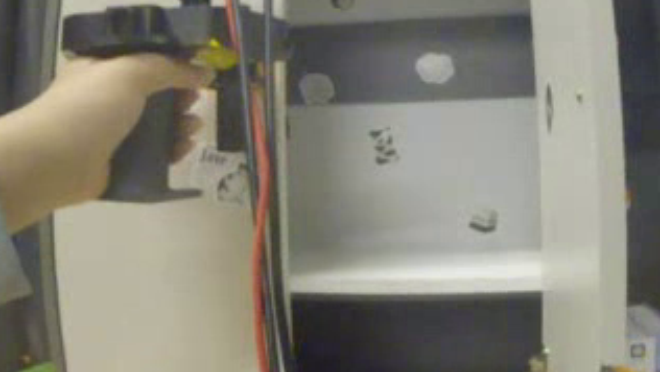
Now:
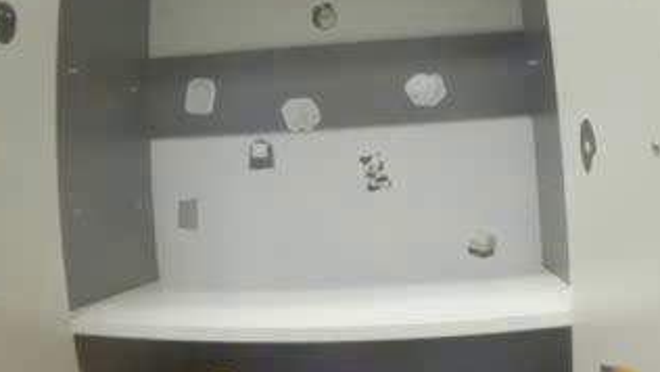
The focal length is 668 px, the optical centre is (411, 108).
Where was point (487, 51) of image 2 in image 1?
[496, 33]
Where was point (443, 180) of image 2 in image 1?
[449, 156]
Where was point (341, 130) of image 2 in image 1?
[353, 105]
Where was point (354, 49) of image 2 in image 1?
[369, 28]
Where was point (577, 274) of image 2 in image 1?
[546, 246]
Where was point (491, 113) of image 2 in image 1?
[498, 93]
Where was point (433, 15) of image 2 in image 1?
out of view
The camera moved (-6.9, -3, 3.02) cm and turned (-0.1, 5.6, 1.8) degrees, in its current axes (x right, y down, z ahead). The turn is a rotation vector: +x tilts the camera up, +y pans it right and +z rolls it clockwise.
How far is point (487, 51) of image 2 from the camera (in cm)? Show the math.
Match in image 1: (496, 33)
Lens distortion: too large to triangulate
Estimated depth: about 78.0 cm
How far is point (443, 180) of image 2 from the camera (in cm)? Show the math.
Match in image 1: (449, 156)
Lens distortion: too large to triangulate
Estimated depth: about 76.5 cm
